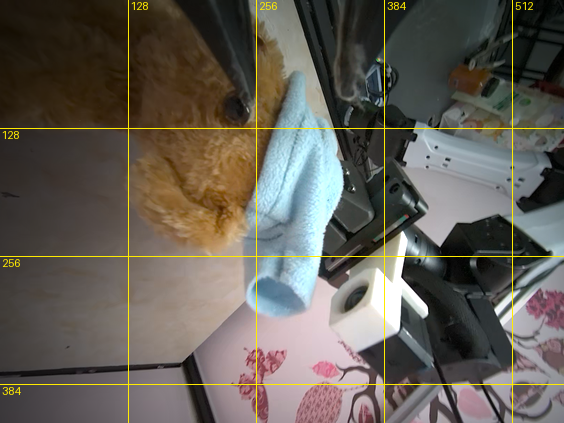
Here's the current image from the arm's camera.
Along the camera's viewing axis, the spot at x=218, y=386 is 70.5 cm out.
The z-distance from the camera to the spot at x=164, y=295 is 51.7 cm.
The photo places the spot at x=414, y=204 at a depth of 15.5 cm.
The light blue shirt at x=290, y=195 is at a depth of 12.5 cm.
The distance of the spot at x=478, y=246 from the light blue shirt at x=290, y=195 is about 20.7 cm.
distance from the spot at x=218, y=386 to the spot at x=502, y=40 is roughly 122.1 cm
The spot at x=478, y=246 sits 21.3 cm from the camera.
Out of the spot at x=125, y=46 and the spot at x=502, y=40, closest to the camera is the spot at x=125, y=46.
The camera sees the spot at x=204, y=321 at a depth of 65.4 cm.
